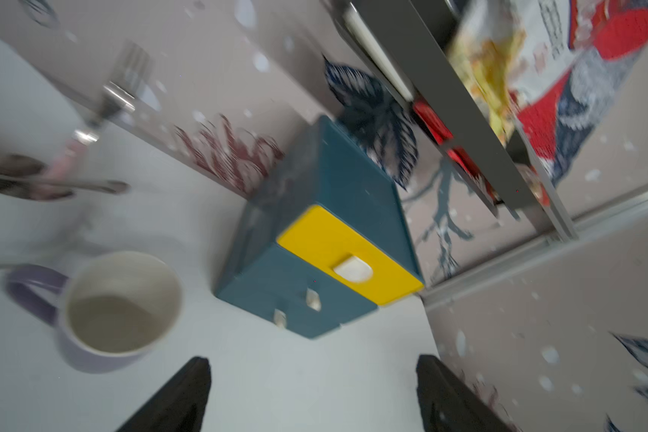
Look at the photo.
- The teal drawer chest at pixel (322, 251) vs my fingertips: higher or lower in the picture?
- higher
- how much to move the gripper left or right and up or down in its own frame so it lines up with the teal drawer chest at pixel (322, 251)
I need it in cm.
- 0.8 cm to the right; 6.8 cm down
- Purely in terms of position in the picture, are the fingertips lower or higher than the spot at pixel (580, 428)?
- higher
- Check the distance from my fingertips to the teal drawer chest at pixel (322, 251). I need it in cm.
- 19.0 cm
